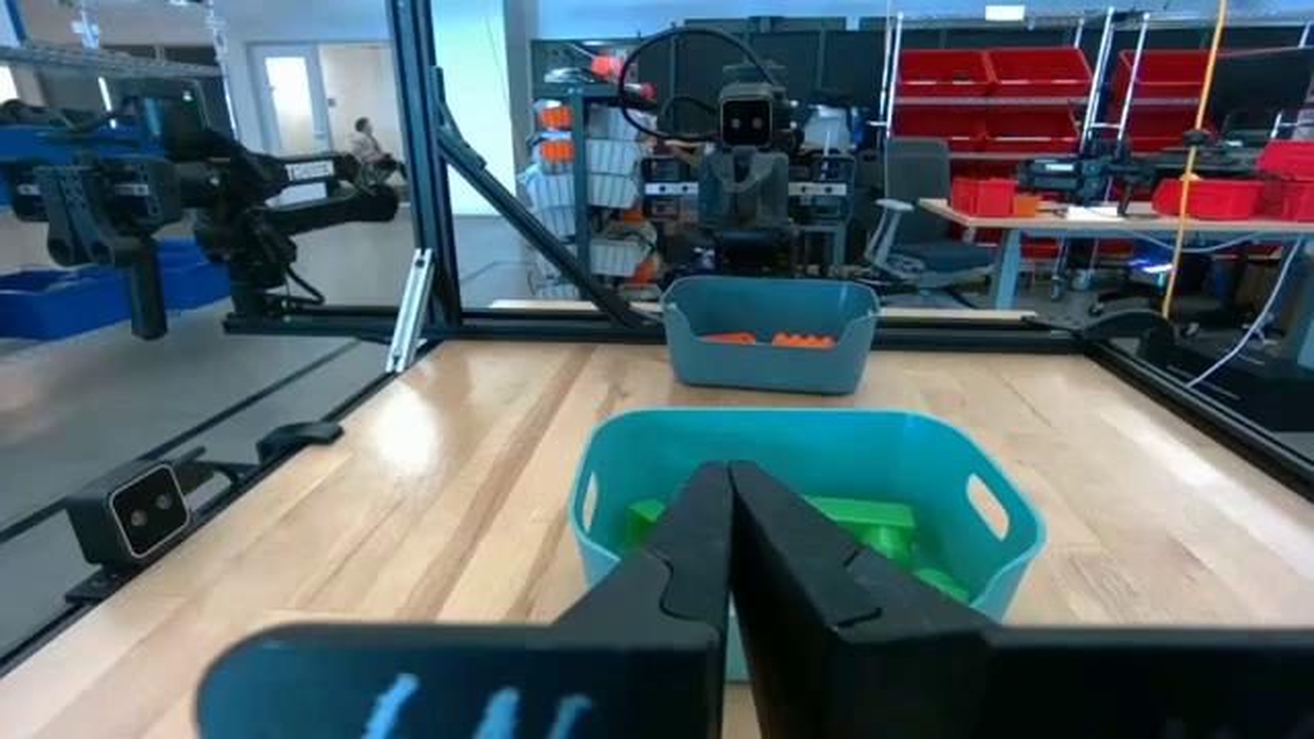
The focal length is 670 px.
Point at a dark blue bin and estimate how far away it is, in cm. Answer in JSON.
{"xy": [770, 368], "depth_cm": 59.3}
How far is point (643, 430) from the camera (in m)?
0.397
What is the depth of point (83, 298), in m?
3.289
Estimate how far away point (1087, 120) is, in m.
4.250
